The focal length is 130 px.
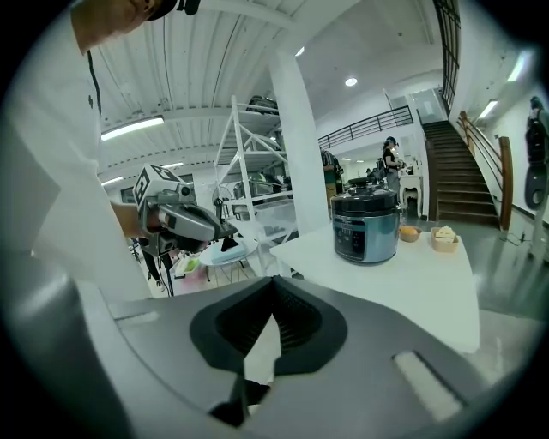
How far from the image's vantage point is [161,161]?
3312 millimetres

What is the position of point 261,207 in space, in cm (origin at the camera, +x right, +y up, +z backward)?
(-14.4, 7.6, -134.5)

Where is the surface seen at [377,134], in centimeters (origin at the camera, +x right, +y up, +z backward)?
(458.0, 361.4, -429.7)

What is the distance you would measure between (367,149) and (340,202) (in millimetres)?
7291

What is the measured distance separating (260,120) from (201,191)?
14.931ft

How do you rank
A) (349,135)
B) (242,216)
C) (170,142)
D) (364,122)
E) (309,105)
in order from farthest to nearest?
(349,135)
(364,122)
(170,142)
(242,216)
(309,105)

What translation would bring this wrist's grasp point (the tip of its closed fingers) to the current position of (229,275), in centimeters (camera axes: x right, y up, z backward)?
(-65.6, -83.0, -162.5)

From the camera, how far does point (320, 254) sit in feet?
1.779

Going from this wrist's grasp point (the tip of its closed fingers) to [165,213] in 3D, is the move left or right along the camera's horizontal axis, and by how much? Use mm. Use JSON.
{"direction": "left", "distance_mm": 154}

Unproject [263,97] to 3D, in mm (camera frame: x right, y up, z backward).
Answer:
(-117, 1238, -1078)

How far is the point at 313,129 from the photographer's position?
1.094 meters

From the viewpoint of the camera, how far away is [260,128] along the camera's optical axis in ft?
4.660

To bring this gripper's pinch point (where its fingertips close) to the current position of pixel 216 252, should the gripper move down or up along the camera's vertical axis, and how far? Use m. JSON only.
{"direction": "down", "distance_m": 0.228}

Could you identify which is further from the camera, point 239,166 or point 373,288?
point 239,166

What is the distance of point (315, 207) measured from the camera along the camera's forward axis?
1176 millimetres

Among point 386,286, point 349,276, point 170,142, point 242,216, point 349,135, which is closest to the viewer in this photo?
point 386,286

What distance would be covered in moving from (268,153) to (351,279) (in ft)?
3.940

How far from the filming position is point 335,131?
5.859 m

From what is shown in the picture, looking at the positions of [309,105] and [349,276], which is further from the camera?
[309,105]

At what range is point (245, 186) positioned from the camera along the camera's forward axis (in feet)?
3.538

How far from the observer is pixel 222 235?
5.528ft

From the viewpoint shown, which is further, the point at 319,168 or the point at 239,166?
the point at 239,166

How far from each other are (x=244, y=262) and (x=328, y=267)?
182.7 cm

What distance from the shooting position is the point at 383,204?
317 millimetres

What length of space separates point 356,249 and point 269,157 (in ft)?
4.135

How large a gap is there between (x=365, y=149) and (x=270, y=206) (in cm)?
681.2

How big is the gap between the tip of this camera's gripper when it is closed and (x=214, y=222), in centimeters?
12.2
